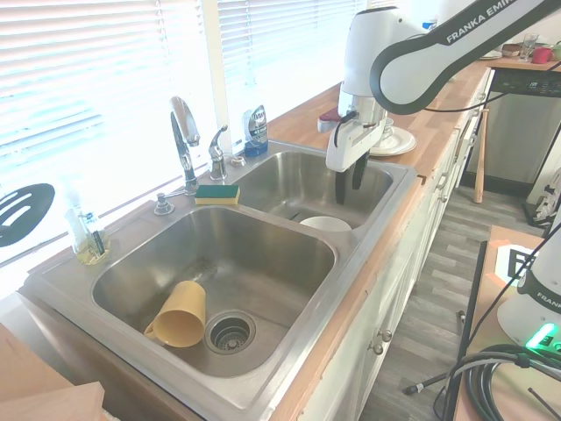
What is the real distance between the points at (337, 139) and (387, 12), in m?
0.206
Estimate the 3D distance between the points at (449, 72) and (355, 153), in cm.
22.7
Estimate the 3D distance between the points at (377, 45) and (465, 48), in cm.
15.2
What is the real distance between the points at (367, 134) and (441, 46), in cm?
24.3
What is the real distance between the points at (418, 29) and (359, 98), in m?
0.133
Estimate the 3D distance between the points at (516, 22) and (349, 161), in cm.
30.7
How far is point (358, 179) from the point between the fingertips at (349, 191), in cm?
4.1
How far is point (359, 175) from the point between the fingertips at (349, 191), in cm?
4.5
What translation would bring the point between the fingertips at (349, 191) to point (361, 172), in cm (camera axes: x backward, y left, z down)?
-0.5, -2.8, -4.3
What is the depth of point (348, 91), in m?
0.611
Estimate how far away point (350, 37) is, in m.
0.575
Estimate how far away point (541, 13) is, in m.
0.403
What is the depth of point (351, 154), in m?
0.639
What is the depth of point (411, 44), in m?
0.466
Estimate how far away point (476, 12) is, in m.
0.422
